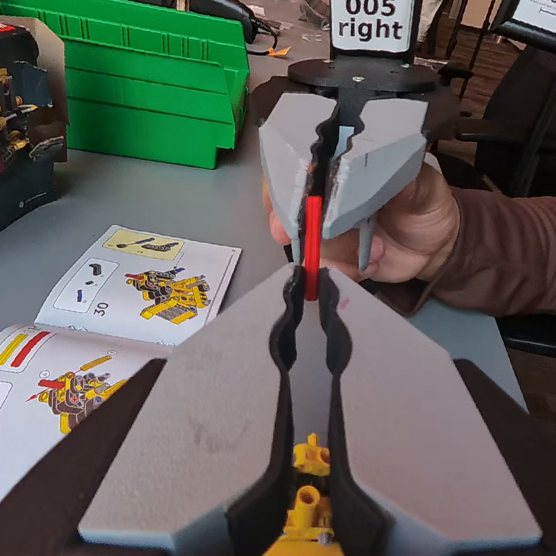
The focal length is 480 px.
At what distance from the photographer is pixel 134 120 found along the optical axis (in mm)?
466

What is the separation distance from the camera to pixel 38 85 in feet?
1.13

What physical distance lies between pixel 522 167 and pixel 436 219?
0.70m

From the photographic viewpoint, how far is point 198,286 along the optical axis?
330 mm

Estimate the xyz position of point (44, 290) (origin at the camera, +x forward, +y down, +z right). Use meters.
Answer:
(0.315, 0.010, -0.147)

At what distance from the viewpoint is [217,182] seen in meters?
0.47

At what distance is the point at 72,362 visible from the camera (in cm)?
24.5

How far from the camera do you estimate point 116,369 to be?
0.24 m

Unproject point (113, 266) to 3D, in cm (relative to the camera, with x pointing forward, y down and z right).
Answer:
(33.6, -0.6, -11.0)

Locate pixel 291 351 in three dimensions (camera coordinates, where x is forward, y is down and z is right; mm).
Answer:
(109, 17, 3)

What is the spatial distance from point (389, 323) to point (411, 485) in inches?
1.67

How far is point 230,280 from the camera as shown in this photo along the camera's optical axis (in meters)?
0.34

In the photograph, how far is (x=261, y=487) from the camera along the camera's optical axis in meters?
0.07

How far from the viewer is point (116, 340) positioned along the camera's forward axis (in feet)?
0.92
